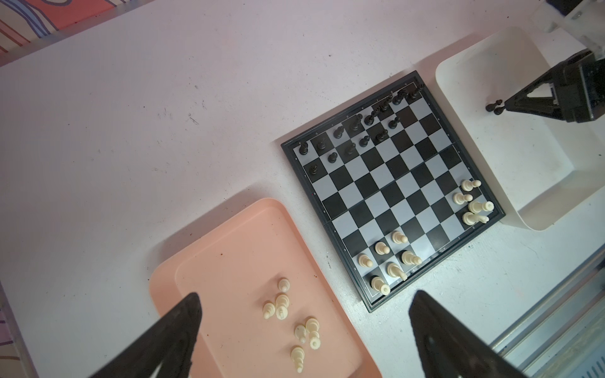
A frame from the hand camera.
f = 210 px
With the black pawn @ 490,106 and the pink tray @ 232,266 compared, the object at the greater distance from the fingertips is the black pawn.
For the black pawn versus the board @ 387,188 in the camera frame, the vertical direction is up.
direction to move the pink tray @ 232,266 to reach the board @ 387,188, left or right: right
